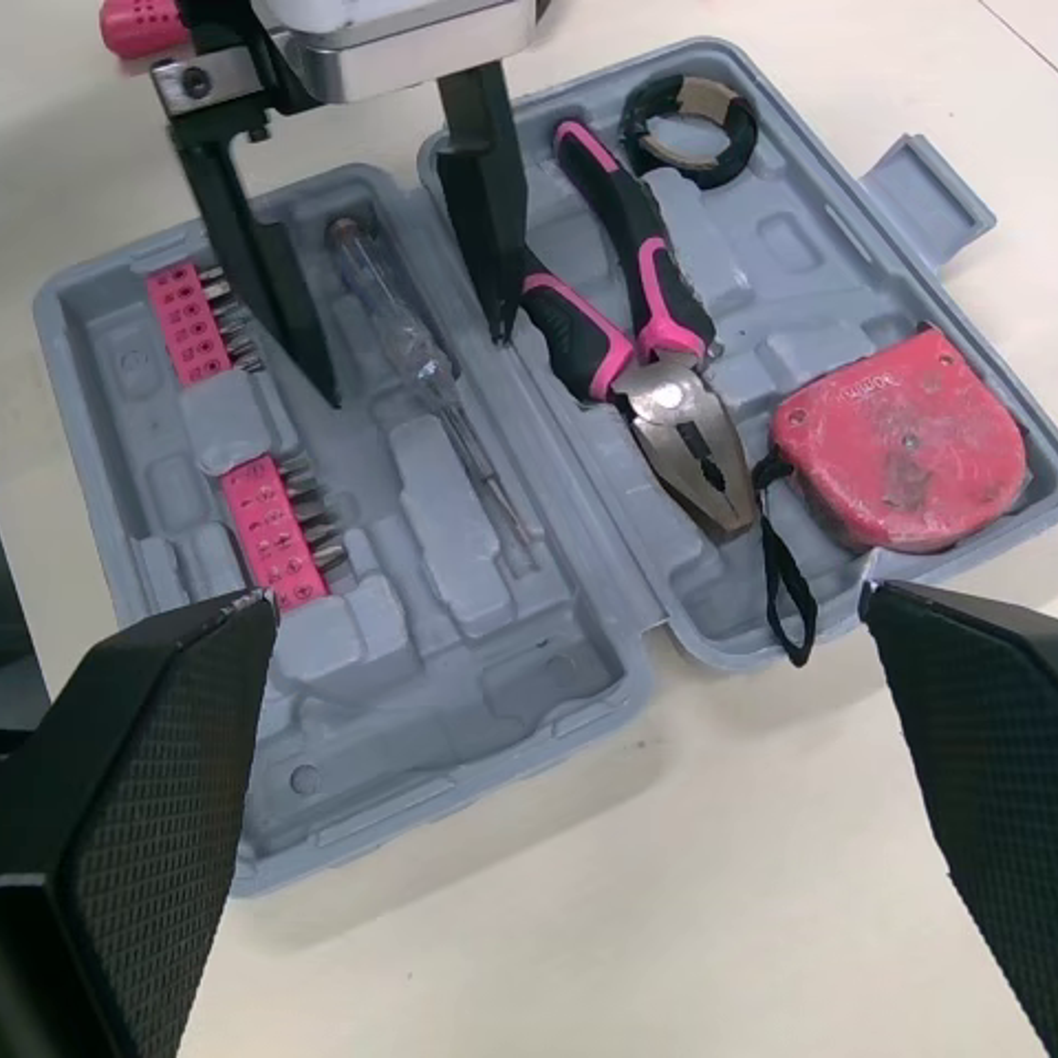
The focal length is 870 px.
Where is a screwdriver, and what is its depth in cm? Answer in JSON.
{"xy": [417, 358], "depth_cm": 26.4}
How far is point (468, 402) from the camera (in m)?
0.256
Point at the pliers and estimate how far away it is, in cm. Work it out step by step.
Position in the image: (646, 373)
Endpoints: (556, 374), (699, 304)
Span in pixels = √((699 − 556)² + (374 − 304)²) = 159 px
Physical span ≈ 4.8 cm
Depth = focal length × physical span ÷ span in pixels = 870 × 4.8 ÷ 159 = 26.3 cm
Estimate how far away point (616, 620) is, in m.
0.223
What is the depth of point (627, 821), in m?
0.217
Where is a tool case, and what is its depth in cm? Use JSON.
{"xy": [466, 660], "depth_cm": 23.0}
